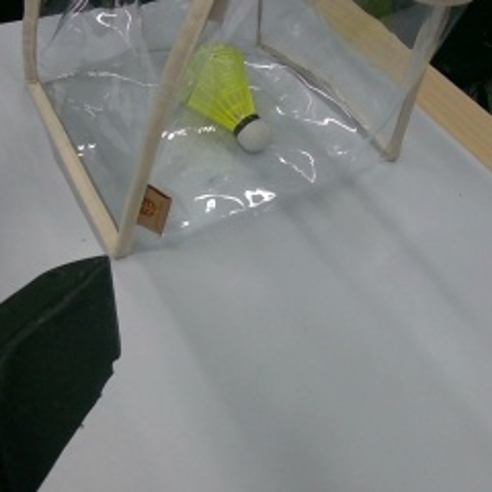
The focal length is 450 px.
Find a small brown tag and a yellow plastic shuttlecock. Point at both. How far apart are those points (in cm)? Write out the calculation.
Small brown tag: pixel (158, 199), depth ≈ 27.2 cm
Yellow plastic shuttlecock: pixel (220, 97), depth ≈ 36.0 cm
Difference across the image ≈ 9.5 cm
Depth difference = 36.0 - 27.2 = 8.8 cm
Straight-line distance = sqrt(difference across the image^2 + depth difference^2) = sqrt(9.5^2 + 8.8^2) = 12.9 cm
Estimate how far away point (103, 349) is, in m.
0.08
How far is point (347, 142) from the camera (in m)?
0.40
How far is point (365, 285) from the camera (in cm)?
31.2
